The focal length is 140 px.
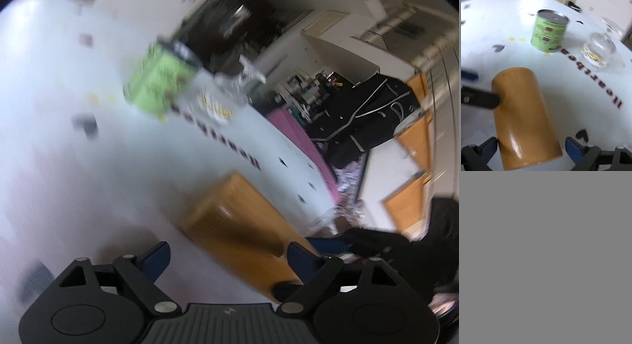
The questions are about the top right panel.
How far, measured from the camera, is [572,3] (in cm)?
222.9

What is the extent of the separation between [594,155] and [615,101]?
0.823 feet

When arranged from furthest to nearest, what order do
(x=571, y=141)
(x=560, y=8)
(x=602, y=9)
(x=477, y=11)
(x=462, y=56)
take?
1. (x=602, y=9)
2. (x=560, y=8)
3. (x=477, y=11)
4. (x=462, y=56)
5. (x=571, y=141)

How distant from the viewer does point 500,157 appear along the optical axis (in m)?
0.160

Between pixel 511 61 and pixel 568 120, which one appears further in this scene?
pixel 511 61

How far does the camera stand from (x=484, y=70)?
245 millimetres

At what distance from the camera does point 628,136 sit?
0.238 meters

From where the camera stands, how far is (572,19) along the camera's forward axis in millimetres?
503

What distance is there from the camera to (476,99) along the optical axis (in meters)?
0.110

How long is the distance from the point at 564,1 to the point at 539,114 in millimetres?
2500

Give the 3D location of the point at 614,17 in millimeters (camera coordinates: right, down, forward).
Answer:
(1191, -1203, 1986)

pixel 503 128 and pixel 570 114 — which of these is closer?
pixel 503 128

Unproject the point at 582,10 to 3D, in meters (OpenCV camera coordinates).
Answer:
(0.707, -1.452, 2.333)

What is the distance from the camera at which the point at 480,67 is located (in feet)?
0.807

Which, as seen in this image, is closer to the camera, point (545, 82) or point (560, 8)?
point (545, 82)

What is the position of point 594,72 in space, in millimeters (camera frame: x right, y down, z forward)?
(117, -35, 325)

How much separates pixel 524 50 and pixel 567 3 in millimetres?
2418

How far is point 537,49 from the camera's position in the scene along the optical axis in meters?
0.320

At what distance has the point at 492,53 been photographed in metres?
0.277

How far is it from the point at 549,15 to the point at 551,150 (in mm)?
274

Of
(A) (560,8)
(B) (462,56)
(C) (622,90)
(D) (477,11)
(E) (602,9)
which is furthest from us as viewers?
(E) (602,9)

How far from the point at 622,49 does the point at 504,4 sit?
495 millimetres

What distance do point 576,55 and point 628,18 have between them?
7.359 feet
